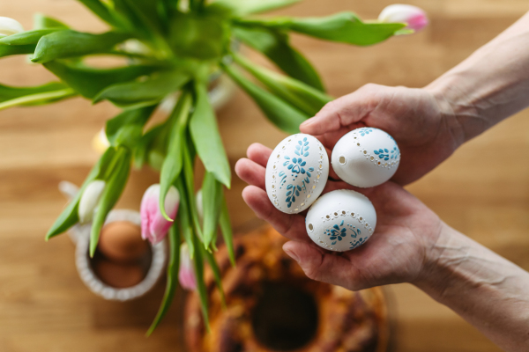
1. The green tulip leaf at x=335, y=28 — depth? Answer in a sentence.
The camera is 41.2 cm from the green tulip leaf at x=335, y=28.
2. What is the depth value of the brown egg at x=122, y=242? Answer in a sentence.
The depth is 50.8 cm.
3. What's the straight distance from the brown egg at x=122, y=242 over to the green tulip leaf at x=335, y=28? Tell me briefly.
Estimated: 26.7 cm.
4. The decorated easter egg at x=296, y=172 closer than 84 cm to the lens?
yes
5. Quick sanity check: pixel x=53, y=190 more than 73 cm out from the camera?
no
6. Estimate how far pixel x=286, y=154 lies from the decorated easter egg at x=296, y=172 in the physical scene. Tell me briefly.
Estimated: 1.4 cm.
